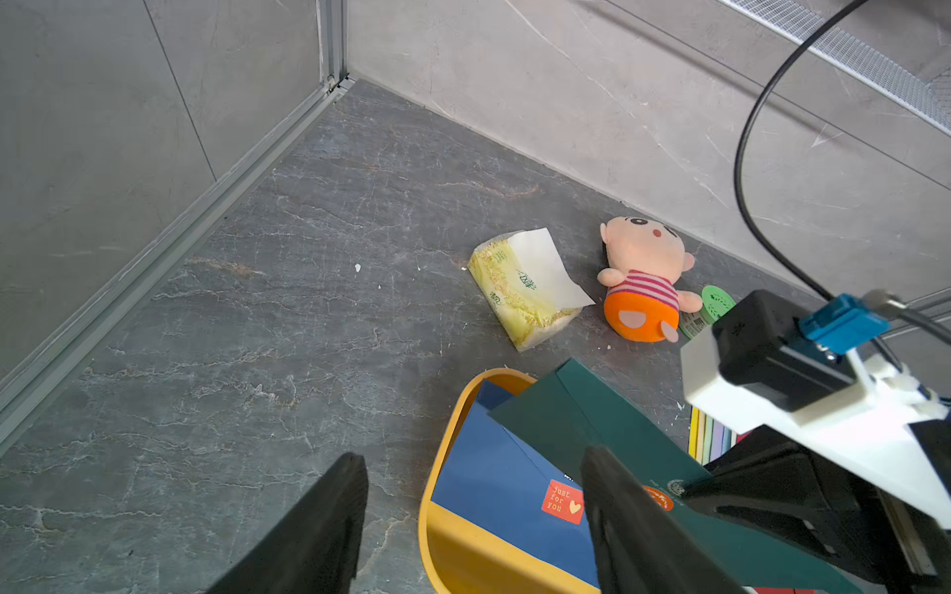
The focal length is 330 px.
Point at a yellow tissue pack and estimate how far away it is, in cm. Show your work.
Pixel: (516, 267)
Opposite edges: (500, 235), (558, 331)
Apparent size = √((558 - 500)² + (331 - 235)²) = 112 px
True size ≈ 12.8 cm
Depth = focal length · true size / apparent size = 330 · 12.8 / 112 = 37.7 cm
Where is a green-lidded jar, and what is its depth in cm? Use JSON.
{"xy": [718, 302], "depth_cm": 47.9}
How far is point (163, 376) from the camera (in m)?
0.282
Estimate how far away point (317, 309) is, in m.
0.349
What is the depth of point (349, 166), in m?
0.457
